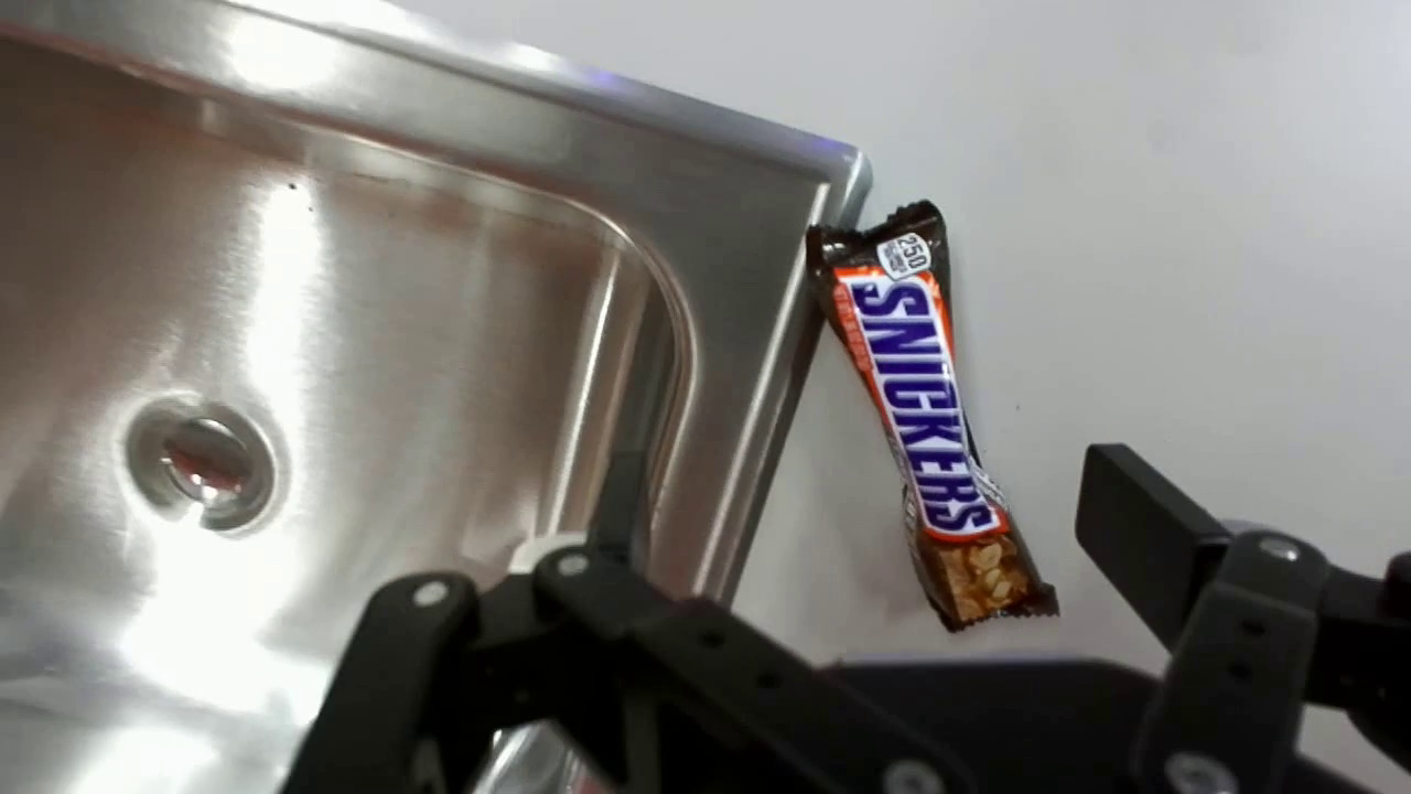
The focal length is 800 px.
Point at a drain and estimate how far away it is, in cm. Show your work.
Position in the image: (198, 453)
Edge pixels: (129, 441), (271, 484)
Size in pixels = √((271 − 129)² + (484 − 441)²) = 148 px
True size ≈ 6.7 cm
Distance from the camera = focal length × true size ÷ size in pixels = 800 × 6.7 ÷ 148 = 36.2 cm
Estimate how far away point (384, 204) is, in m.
0.33
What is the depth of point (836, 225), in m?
0.22
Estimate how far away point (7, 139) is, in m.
0.33
